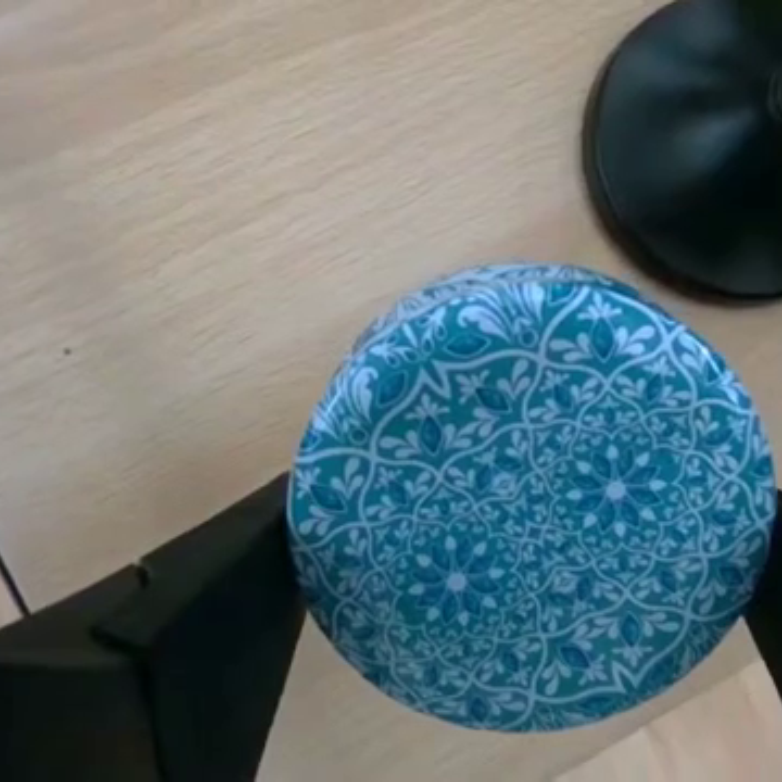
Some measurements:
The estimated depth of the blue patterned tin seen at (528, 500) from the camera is 8 cm.
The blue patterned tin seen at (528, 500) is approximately 6 cm in width.
